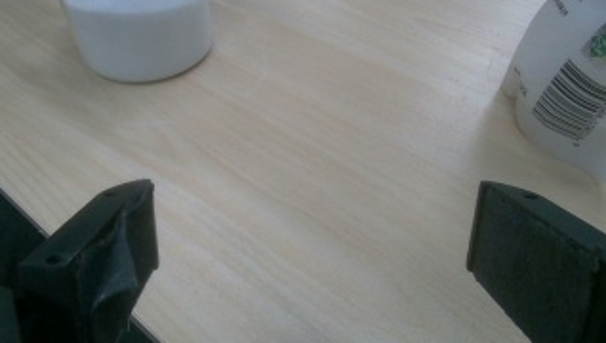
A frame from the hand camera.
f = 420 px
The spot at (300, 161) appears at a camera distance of 197 mm.
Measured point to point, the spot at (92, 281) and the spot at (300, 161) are 137 mm apart.
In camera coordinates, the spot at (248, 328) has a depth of 144 mm.
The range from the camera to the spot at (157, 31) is 211 mm.
